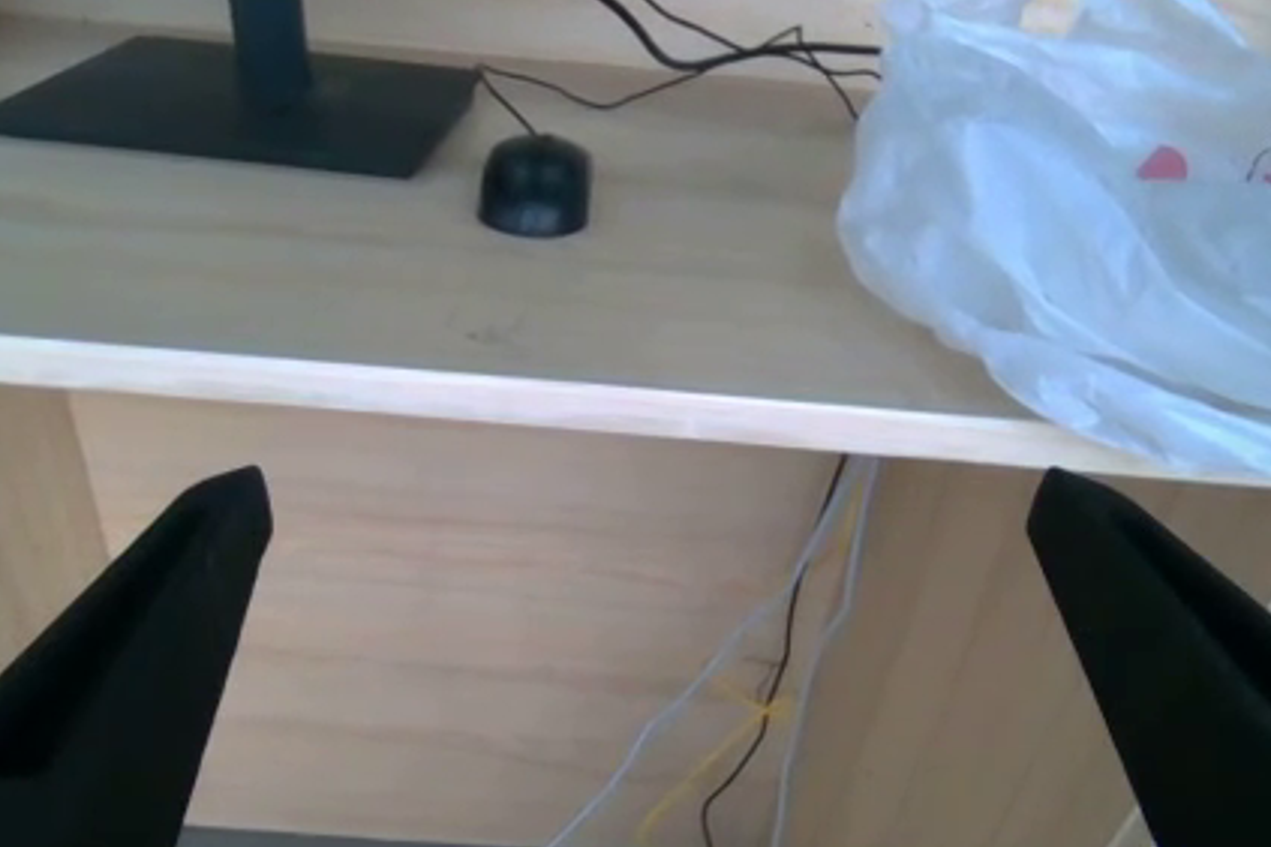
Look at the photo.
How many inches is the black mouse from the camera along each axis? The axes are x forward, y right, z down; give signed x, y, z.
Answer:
(17.4, -0.8, -6.1)
